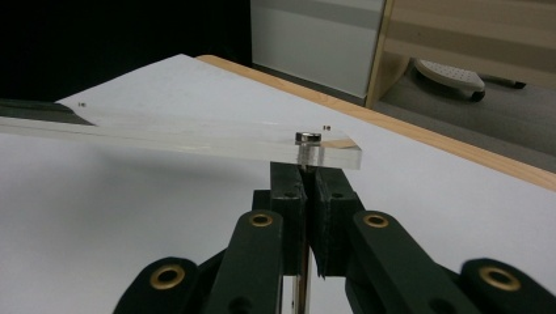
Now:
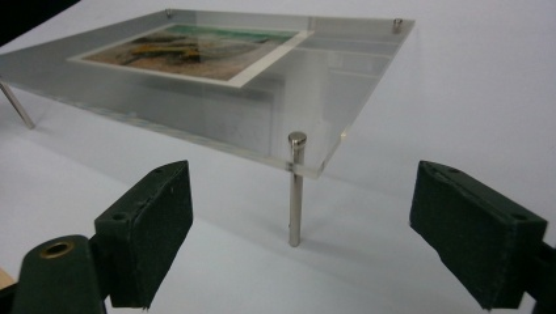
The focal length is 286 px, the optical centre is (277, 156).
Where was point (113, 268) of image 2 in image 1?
on the gripper
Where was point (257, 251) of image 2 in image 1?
out of view
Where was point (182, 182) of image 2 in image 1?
on the gripper
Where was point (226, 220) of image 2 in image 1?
out of view
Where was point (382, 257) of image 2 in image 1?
out of view
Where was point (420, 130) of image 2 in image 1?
out of view
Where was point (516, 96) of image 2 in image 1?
out of view
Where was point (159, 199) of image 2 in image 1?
on the gripper
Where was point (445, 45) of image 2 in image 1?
out of view
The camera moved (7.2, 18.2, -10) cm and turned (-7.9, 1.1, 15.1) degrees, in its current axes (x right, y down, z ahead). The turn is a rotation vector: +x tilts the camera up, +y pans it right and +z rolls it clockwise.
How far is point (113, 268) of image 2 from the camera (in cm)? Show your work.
Same point in image 1: it moves with the camera, so can't triangulate
Depth by eye ≈ 6.3 cm
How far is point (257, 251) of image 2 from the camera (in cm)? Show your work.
Same point in image 1: out of view, so can't triangulate
Depth by eye ≈ 15.8 cm
